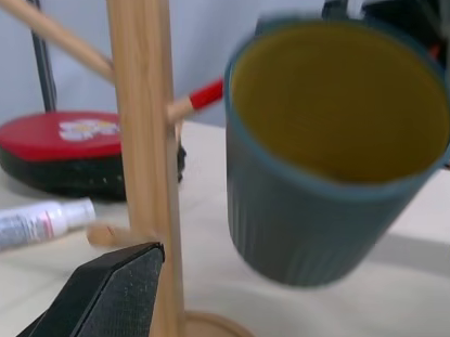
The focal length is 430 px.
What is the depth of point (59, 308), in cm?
6.7
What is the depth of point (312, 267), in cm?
20.3
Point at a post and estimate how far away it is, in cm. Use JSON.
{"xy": [140, 152], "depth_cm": 19.3}
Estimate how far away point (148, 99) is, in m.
0.184
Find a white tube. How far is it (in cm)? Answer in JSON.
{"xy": [5, 231], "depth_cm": 39.3}
